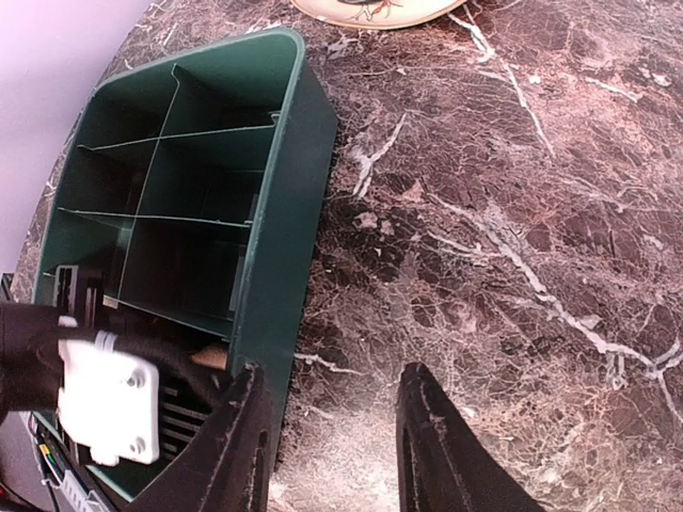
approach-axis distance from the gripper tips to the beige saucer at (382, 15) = 27 centimeters.
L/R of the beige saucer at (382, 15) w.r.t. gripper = Right.
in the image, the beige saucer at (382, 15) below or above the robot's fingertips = Above.
